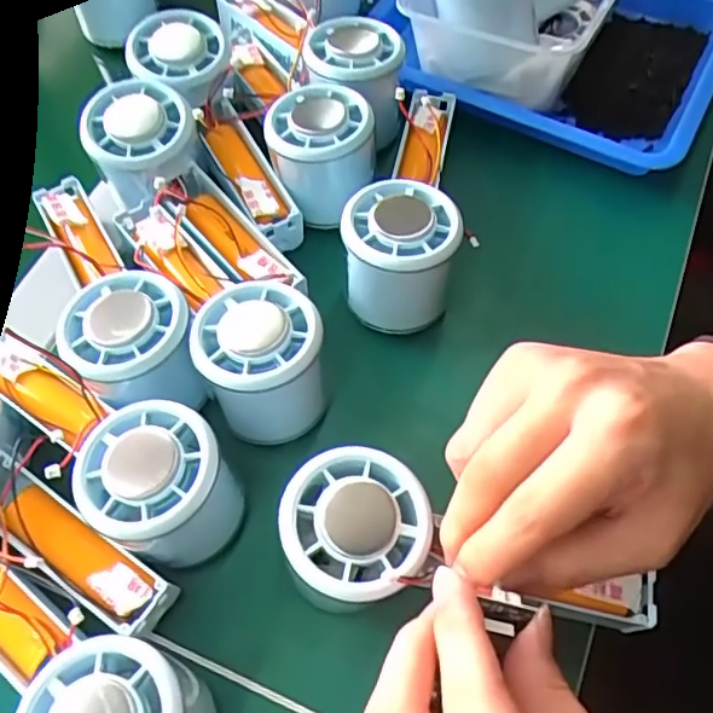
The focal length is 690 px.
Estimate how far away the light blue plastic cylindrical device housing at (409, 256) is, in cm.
35.0
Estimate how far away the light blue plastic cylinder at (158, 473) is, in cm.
29.8
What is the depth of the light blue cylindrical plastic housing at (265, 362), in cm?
32.2
